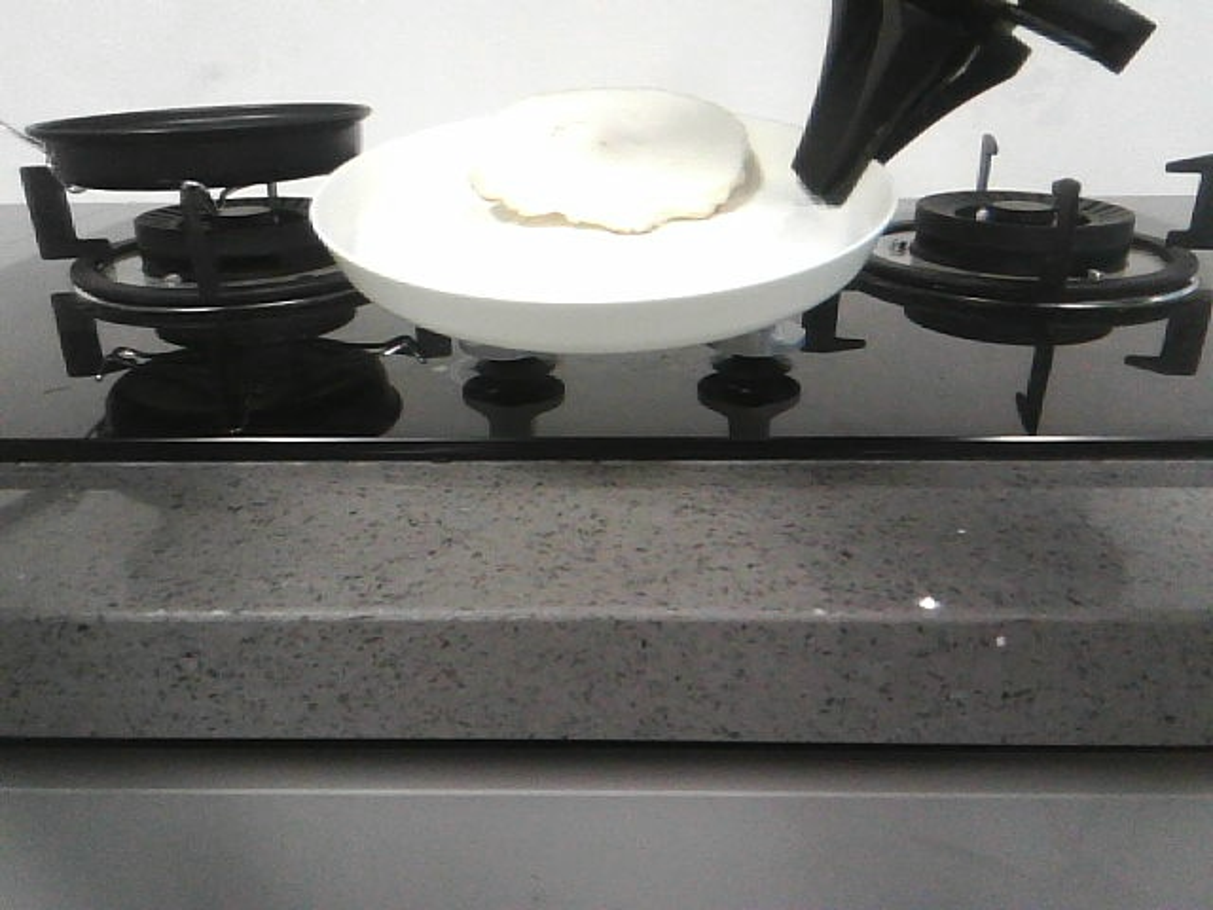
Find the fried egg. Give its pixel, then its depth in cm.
(597, 154), 33.0 cm
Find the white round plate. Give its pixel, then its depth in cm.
(414, 196), 34.7 cm
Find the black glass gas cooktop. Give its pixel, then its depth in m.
(232, 321), 0.450 m
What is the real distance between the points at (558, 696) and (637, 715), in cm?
2.1
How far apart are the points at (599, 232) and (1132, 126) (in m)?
0.652
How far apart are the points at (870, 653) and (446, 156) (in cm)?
24.5
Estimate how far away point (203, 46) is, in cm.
74.9
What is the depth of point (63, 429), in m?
0.874
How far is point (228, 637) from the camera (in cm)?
23.5
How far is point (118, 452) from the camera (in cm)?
31.4
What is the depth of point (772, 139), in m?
0.354
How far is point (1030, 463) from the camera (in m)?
0.307
